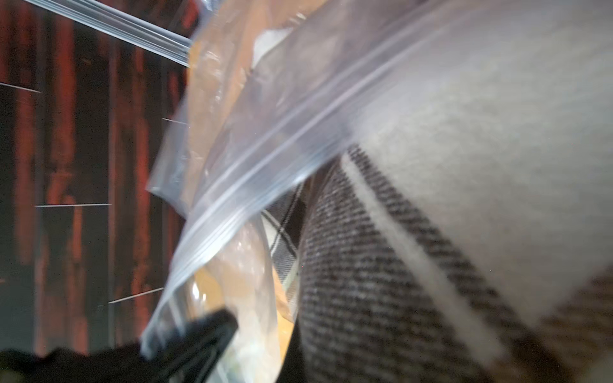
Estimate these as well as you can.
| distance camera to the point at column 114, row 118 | 551 mm |
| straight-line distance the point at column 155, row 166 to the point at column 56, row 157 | 185 mm |
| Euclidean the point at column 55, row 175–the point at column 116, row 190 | 108 mm |
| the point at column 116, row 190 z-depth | 549 mm |
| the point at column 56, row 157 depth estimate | 481 mm |
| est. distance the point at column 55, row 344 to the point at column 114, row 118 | 496 mm |
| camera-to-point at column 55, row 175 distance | 480 mm |
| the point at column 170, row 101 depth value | 641 mm |
